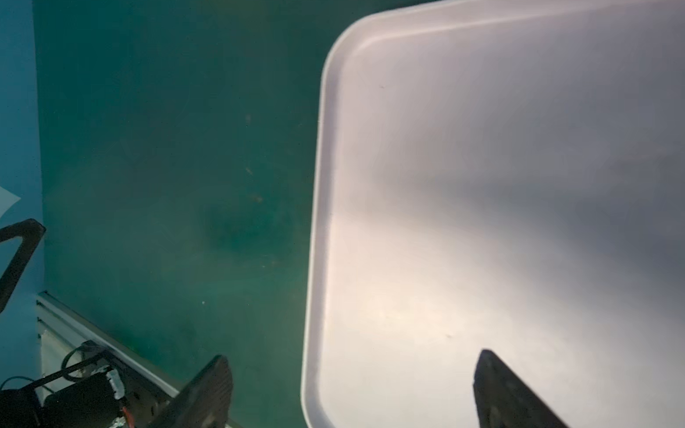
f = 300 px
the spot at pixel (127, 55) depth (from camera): 334 millimetres
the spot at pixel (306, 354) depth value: 222 millimetres
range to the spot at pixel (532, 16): 137 millimetres
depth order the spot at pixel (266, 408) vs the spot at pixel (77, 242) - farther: the spot at pixel (77, 242)
